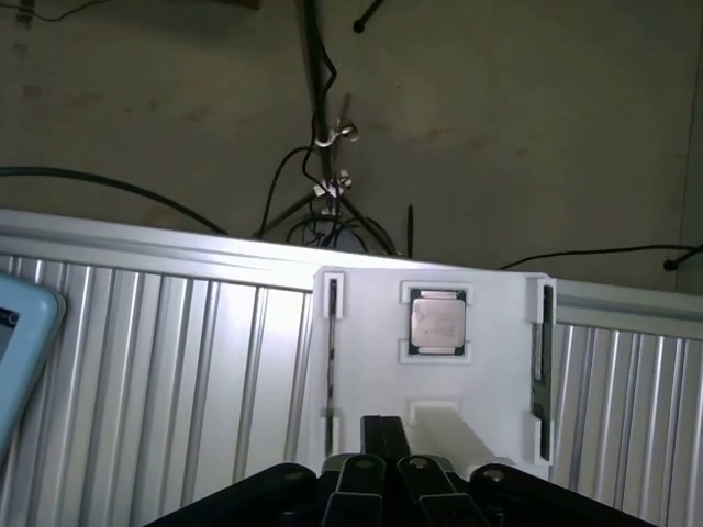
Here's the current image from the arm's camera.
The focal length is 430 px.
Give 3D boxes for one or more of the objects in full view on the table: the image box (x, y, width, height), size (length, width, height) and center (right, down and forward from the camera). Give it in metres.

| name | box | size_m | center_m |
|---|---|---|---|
| white plastic tray | [299, 269, 255, 207] | [0.194, 0.161, 0.116] | [0.063, 0.084, 0.301] |

